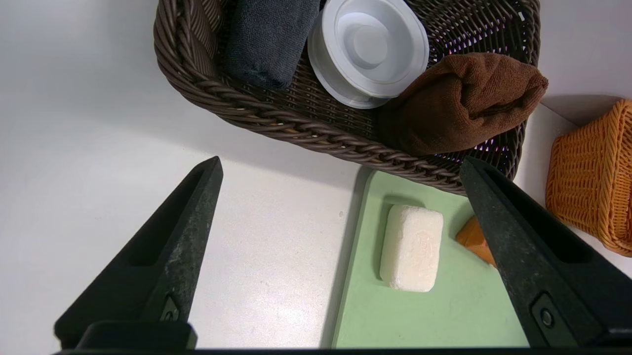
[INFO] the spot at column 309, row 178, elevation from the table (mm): 0
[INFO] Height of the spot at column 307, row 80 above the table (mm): 15
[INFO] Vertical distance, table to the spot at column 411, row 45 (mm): 60
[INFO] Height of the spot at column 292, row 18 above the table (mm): 75
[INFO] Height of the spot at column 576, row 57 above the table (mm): 85
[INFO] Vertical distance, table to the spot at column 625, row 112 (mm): 84
